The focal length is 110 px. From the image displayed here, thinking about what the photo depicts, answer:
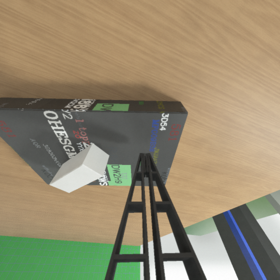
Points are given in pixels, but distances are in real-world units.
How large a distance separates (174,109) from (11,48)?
0.507 ft

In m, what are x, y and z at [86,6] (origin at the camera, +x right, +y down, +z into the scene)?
(-0.039, -0.098, 0.082)

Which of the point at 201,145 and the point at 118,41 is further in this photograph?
the point at 201,145

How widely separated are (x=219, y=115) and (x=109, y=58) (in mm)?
136

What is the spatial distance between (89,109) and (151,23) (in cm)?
8.6

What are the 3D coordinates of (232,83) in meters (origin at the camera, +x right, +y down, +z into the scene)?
(0.094, -0.057, 0.114)

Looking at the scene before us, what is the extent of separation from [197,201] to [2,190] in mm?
484

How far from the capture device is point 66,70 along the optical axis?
0.108m

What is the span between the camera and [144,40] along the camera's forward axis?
9.4 centimetres

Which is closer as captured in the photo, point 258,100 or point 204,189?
point 258,100

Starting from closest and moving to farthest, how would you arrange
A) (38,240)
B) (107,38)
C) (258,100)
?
(107,38)
(258,100)
(38,240)

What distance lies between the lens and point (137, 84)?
116 millimetres

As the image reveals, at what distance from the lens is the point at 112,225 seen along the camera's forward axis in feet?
1.492

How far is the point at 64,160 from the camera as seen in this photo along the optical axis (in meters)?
0.151

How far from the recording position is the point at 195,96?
0.403 feet

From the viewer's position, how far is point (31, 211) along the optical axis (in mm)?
359

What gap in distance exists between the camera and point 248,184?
0.239 m
